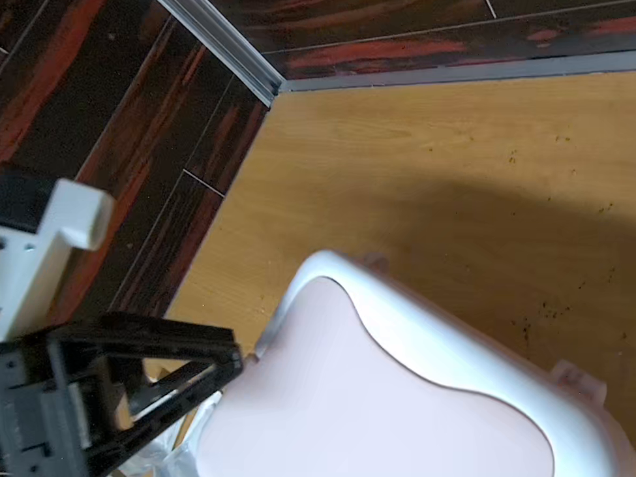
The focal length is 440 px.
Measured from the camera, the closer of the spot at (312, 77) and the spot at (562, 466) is the spot at (562, 466).
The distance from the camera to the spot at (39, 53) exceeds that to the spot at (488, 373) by 48 centimeters.
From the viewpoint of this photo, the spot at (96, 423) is 22 centimeters away.
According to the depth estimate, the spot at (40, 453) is 22 centimeters from the camera.
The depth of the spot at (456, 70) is 51 centimeters.
